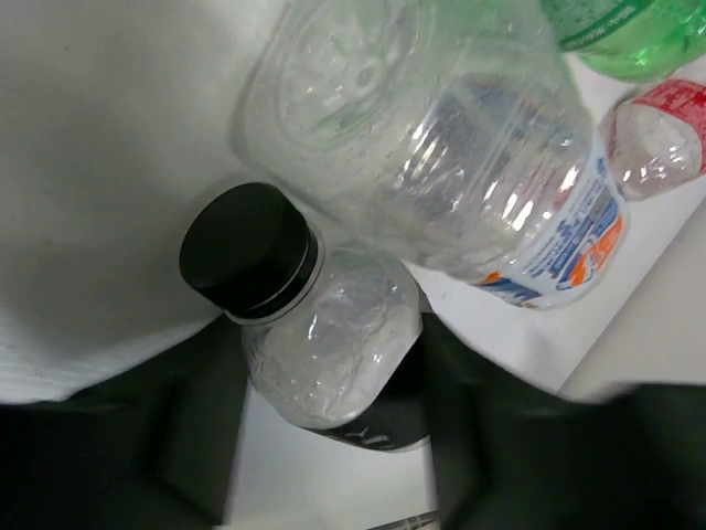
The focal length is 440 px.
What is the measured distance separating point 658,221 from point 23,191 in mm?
544

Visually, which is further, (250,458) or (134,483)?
(250,458)

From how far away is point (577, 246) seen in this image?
144 millimetres

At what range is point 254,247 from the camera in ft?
0.318

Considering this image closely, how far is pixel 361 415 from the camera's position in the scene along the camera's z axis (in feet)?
0.373

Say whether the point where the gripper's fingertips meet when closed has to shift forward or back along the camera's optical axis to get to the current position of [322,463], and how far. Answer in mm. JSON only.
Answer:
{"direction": "forward", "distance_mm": 96}

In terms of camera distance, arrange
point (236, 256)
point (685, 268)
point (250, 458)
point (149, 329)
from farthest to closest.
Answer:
point (685, 268) > point (250, 458) > point (149, 329) > point (236, 256)

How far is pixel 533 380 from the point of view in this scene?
1.467 ft

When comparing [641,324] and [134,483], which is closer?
[134,483]

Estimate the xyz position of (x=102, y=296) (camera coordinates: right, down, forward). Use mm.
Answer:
(-69, 8, 118)

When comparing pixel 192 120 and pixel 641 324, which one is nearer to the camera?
pixel 192 120

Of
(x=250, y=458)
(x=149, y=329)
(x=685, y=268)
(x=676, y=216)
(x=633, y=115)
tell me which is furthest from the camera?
(x=685, y=268)

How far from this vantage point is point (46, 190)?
0.098 meters

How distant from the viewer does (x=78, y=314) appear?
11.7 centimetres

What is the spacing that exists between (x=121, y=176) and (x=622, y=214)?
16.5 centimetres

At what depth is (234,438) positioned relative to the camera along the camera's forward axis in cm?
11.8

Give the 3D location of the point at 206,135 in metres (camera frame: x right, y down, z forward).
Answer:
(-0.039, -0.036, 0.115)

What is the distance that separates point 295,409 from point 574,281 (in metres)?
0.114

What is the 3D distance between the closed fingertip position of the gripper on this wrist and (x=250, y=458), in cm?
9.6

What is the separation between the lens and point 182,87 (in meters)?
0.106

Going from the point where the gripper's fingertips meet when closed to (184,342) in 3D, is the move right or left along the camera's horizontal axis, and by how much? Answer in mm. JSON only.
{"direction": "left", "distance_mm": 35}

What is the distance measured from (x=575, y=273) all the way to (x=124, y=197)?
0.148m

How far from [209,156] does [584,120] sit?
0.103m

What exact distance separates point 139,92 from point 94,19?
1.6 cm

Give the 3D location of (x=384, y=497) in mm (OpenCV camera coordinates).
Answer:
(24, 178, 336)

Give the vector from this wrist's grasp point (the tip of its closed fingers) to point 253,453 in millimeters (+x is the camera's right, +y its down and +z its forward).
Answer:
(-40, 68, 49)

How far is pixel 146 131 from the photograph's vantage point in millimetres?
106
